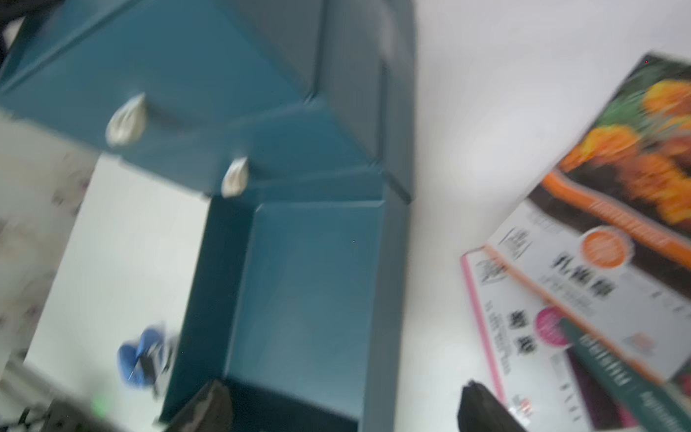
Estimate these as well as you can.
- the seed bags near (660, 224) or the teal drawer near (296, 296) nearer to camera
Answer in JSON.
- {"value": "seed bags"}
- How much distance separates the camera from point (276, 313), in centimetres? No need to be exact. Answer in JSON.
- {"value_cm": 32}
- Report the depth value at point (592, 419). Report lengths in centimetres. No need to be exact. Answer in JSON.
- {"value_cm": 20}
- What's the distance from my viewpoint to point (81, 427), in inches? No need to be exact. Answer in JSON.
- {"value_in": 15}
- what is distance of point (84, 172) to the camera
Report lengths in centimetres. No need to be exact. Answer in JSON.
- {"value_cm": 66}
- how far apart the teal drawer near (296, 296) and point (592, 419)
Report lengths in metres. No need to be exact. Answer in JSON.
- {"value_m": 0.22}
